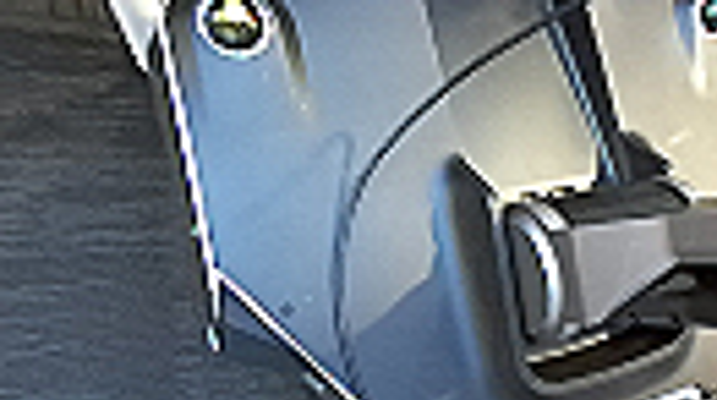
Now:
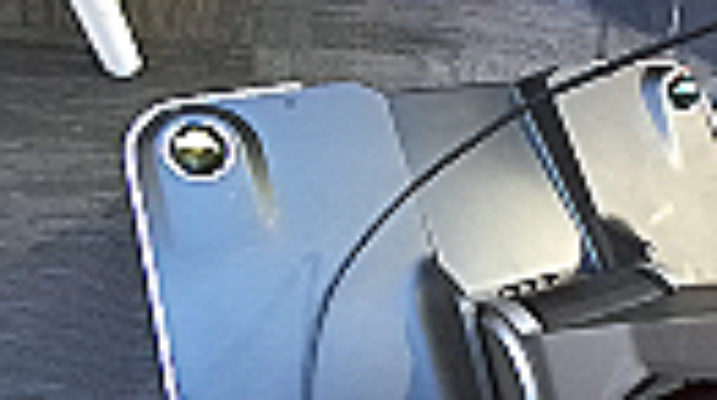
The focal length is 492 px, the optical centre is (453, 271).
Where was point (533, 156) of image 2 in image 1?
[560, 70]
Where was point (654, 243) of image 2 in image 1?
[671, 162]
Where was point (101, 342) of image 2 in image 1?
[114, 227]
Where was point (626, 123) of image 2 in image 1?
[655, 40]
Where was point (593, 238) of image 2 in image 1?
[613, 154]
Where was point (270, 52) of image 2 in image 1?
out of view
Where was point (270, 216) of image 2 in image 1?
[304, 100]
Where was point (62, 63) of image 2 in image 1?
out of view
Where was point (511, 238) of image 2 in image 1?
[534, 147]
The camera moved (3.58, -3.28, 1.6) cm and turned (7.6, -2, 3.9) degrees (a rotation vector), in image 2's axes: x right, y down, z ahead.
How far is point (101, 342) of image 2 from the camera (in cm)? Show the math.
Match in image 1: (114, 227)
Lens distortion: small
Without the rotation = (114, 227) rotated by (-7.6, 2, -3.9) degrees = (139, 315)
Shift in x = 139 − 101 = 38 px
Pixels from centre = 139 − 453 = -314 px
Depth = (focal length × move right − pixels from centre × move ahead) ÷ shift = (492 × 3.58 − (-314) × 1.6) ÷ 38 = (1761.36 − (-502.4)) ÷ 38 = 2263.76 ÷ 38 = 59.6 cm
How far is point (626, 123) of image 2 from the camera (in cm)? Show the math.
Match in image 1: (655, 40)
Lens distortion: small
Without the rotation = (655, 40) rotated by (-7.6, 2, -3.9) degrees = (651, 100)
Shift in x = 651 − 626 = 25 px
Pixels from centre = 651 − 453 = 198 px
Depth = (focal length × move right − pixels from centre × move ahead) ÷ shift = (492 × 3.58 − 198 × 1.6) ÷ 25 = (1761.36 − 316.8) ÷ 25 = 1444.56 ÷ 25 = 57.8 cm
